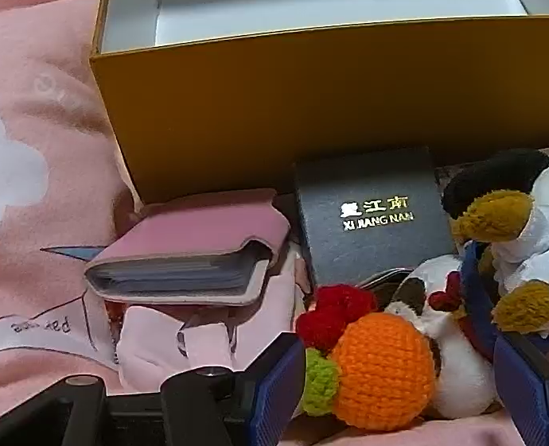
### What is the depth value of point [434, 138], in cm? Return JSON.
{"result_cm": 31.0}

### How far from the camera would you say point [317, 237] is, in cm? Return JSON.
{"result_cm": 28.8}

### Need the closer of point [141, 127] and point [526, 361] to the camera. Return JSON.
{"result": "point [526, 361]"}

